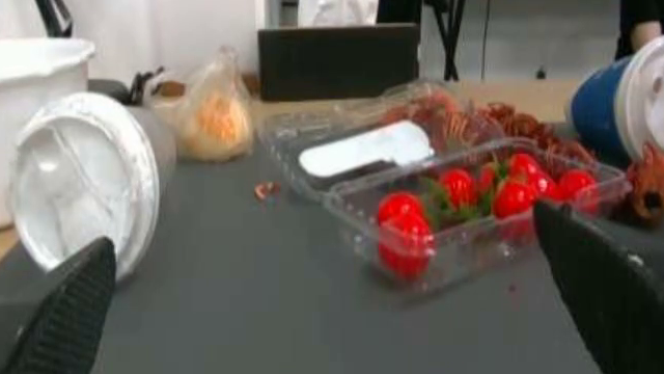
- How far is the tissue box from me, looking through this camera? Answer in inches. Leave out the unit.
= 29
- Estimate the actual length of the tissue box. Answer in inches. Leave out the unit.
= 9
